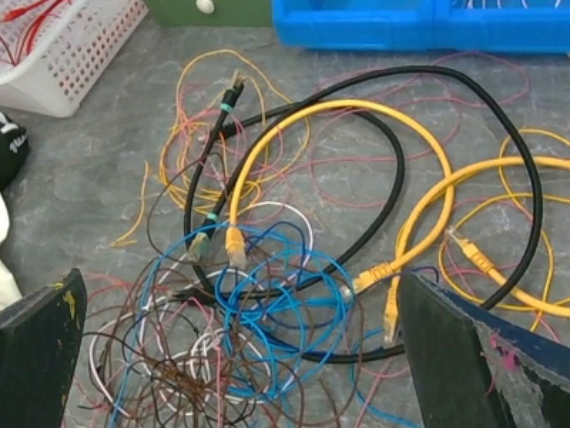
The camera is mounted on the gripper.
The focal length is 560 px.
Am I right that the surface at (56, 317) is closer to the camera than the surface at (506, 206), or not? Yes.
The surface at (372, 425) nearer to the lens than the surface at (287, 284)? Yes.
how far apart the surface at (126, 241) and the surface at (372, 425)
Report lengths in inches. A rough figure will do. Tell me briefly. 11 in
